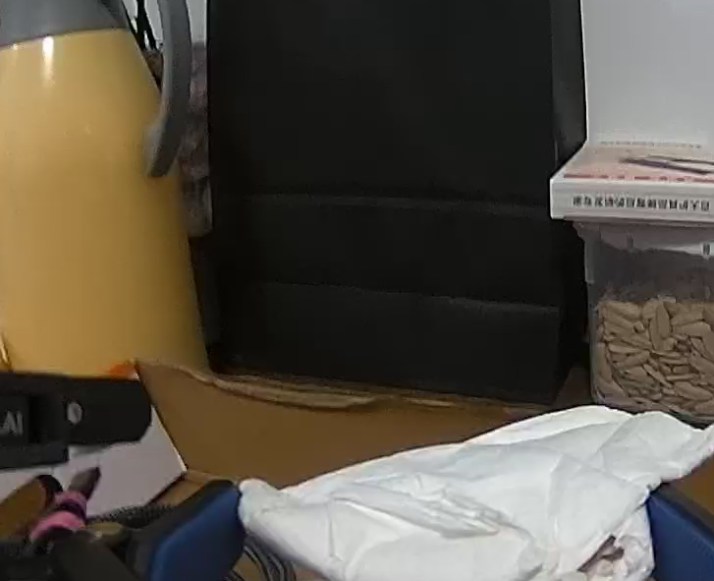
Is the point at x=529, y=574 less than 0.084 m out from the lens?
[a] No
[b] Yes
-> [a]
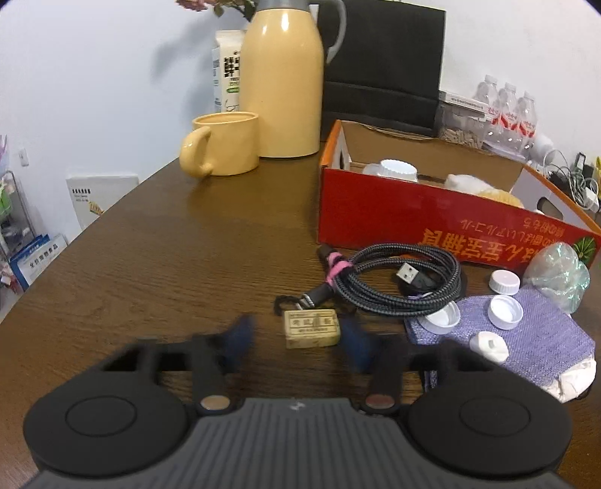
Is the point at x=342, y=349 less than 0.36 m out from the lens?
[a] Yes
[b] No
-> [a]
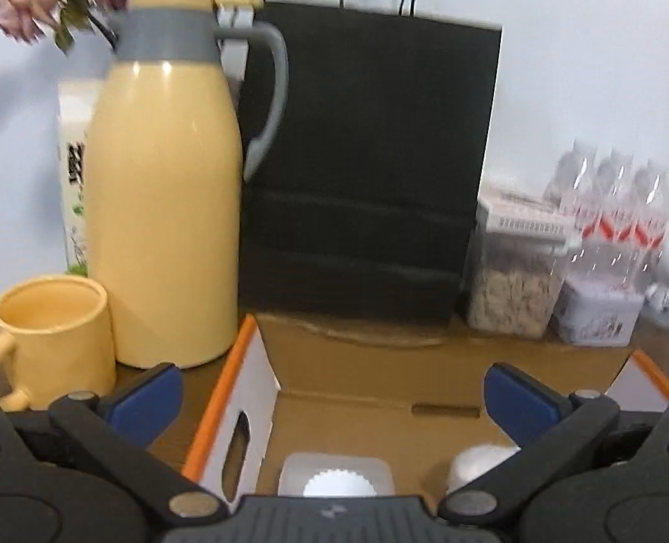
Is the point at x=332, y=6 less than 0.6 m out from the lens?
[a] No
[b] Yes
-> [b]
